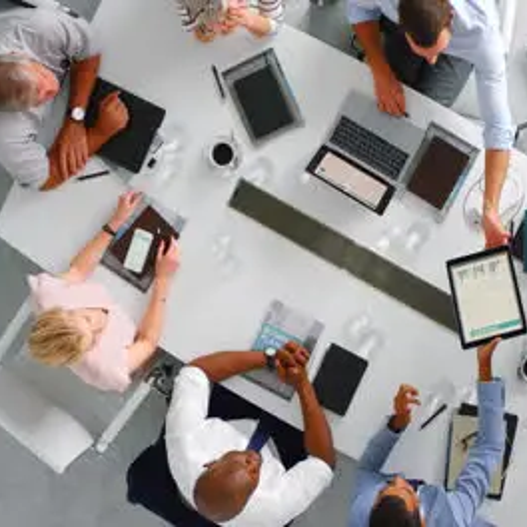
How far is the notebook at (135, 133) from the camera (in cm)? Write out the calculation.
Edge pixels: (89, 101), (157, 135)
Actual size: about 22.1 cm
Apparent size = sqrt((157 - 89)^2 + (135 - 101)^2) = 76 px
Focal length: about 930 px
Depth = focal length * actual size / apparent size = 930 * 22.1 / 76 = 270.4 cm
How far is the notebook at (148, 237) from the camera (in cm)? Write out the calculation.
Edge pixels: (164, 207), (122, 278)
Actual size: about 24.0 cm
Apparent size = sqrt((164 - 122)^2 + (278 - 207)^2) = 82 px
Depth = focal length * actual size / apparent size = 930 * 24.0 / 82 = 272.2 cm
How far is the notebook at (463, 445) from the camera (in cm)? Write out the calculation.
Edge pixels: (509, 412), (490, 499)
Actual size: about 25.4 cm
Apparent size = sqrt((509 - 490)^2 + (499 - 412)^2) = 89 px
Depth = focal length * actual size / apparent size = 930 * 25.4 / 89 = 265.4 cm
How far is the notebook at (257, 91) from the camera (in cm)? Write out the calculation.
Edge pixels: (244, 60), (278, 134)
Actual size: about 23.9 cm
Apparent size = sqrt((278 - 244)^2 + (134 - 60)^2) = 81 px
Depth = focal length * actual size / apparent size = 930 * 23.9 / 81 = 274.4 cm
